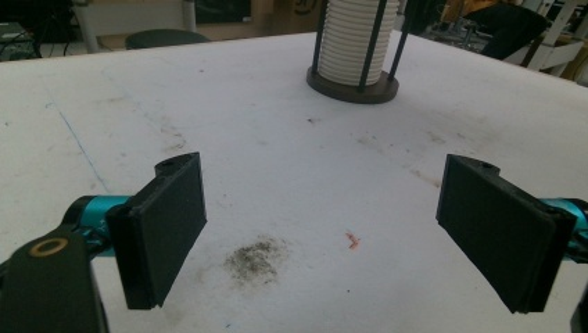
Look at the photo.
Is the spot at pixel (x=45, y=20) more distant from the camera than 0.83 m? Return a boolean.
true

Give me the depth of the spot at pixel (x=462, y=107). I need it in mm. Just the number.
349

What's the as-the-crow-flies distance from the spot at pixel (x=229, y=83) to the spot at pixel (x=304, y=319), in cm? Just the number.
26.1

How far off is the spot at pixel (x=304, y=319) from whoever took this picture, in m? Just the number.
0.128

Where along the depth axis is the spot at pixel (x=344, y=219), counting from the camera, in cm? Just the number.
17.9

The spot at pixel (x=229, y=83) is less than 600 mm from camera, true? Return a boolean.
true

